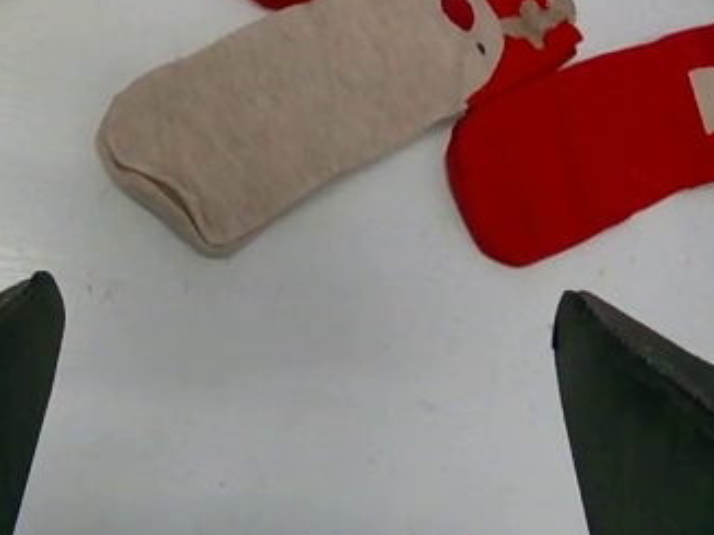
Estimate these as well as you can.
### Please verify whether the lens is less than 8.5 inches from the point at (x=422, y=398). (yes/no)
No

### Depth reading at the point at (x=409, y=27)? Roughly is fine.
Approximately 15 inches

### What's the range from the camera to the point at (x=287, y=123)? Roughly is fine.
Approximately 14 inches

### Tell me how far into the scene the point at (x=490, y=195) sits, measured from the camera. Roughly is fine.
Approximately 16 inches

